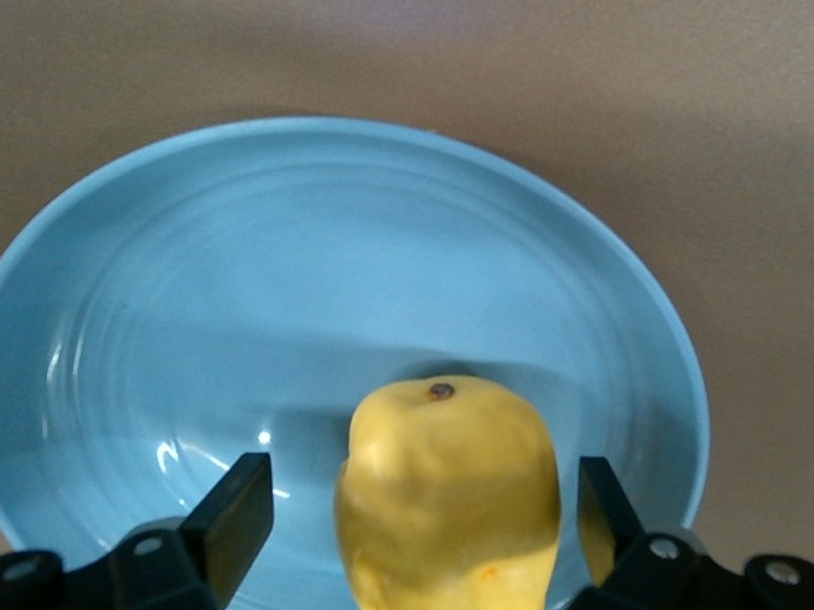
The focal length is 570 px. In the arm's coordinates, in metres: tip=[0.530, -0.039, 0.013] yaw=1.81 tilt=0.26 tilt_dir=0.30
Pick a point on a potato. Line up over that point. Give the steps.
Potato: pixel (449, 493)
Going straight down, the gripper lands at: (429, 472)
Offset right in the image ≈ 0.006 m
Offset up in the image ≈ 0.021 m (measured in the arm's xy plane; from this camera angle, the point appears below the landing spot)
Image right, in the arm's axes = (cos(yaw), sin(yaw)) = (cos(1.81), sin(1.81)) = (-0.237, 0.972)
Image up, in the arm's axes = (-sin(yaw), cos(yaw)) = (-0.972, -0.237)
Move = offset right × image right + offset up × image up = 0.006 × (-0.237, 0.972) + 0.021 × (-0.972, -0.237) = (-0.022, 0.001) m
Goal = tip + move = (0.530, -0.039) + (-0.022, 0.001) = (0.508, -0.038) m
Length of the move = √((-0.022)² + 0.001²) = 0.022 m
Already lined up (within 0.02 m)? 0.022 ≥ 0.02, so no
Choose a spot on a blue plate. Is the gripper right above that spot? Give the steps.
Blue plate: pixel (288, 266)
Going straight down, the gripper lands at: (429, 472)
Offset right in the image ≈ -0.036 m
Offset up in the image ≈ 0.061 m
Image right, in the arm's axes = (cos(yaw), sin(yaw)) = (cos(1.81), sin(1.81)) = (-0.237, 0.972)
Image up, in the arm's axes = (-sin(yaw), cos(yaw)) = (-0.972, -0.237)
Move = offset right × image right + offset up × image up = -0.036 × (-0.237, 0.972) + 0.061 × (-0.972, -0.237) = (-0.051, -0.049) m
Goal = tip + move = (0.530, -0.039) + (-0.051, -0.049) = (0.479, -0.088) m
Length of the move = √((-0.051)² + (-0.049)²) = 0.071 m
Lined up (within 0.02 m)? 0.071 ≥ 0.02, so no
